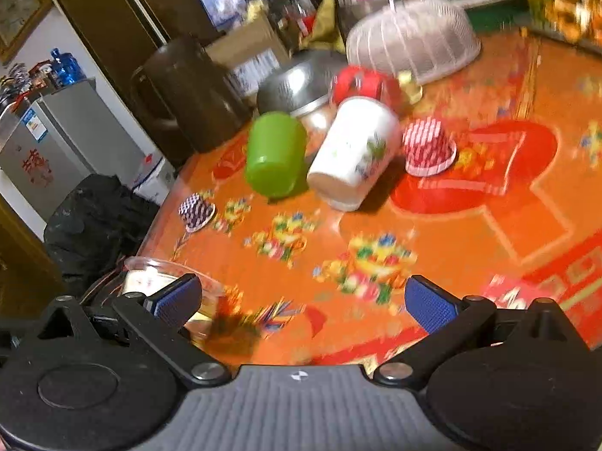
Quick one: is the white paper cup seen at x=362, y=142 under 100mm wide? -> Yes.
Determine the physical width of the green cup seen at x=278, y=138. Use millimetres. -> 62mm or so.
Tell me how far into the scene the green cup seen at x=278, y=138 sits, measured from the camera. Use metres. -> 0.339m or so.
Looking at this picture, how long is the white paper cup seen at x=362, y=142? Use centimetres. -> Best guess, 9.9cm.
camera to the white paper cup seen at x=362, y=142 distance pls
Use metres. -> Estimated at 0.251m.
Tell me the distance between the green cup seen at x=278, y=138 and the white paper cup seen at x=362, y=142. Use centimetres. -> It comes to 11.6cm.
